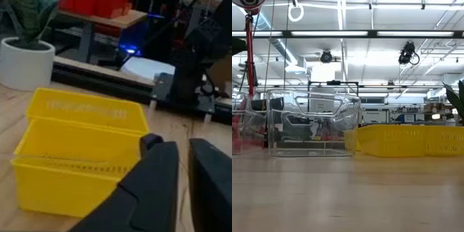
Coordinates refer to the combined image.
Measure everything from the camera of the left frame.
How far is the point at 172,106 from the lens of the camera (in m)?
0.749

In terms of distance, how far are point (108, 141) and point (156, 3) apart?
246.6 cm

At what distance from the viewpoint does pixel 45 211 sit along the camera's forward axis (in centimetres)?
40.3

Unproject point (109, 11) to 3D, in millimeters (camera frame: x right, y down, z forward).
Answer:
(-32, -559, 2097)

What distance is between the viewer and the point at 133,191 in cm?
7.4

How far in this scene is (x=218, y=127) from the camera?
0.714 meters

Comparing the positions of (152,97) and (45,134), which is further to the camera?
(152,97)

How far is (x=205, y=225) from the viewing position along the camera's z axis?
0.287 feet

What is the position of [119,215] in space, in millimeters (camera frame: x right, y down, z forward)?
(1, 16, 65)

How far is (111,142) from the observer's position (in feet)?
1.637

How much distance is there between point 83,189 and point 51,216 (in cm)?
4.2

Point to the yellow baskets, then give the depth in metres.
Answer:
(70, 155), 0.514 metres

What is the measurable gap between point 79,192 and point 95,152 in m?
0.118

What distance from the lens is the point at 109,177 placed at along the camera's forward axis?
1.271 ft

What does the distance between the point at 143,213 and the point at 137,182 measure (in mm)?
12

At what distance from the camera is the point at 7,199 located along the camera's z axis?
407 millimetres
